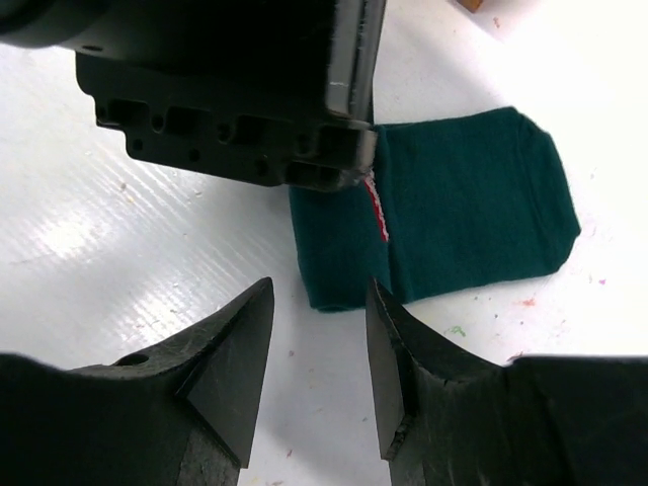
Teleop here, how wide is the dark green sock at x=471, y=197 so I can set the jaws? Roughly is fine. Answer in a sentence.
It's about 84 millimeters across.
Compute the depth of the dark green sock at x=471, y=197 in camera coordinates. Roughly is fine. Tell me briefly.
194 millimeters from the camera.
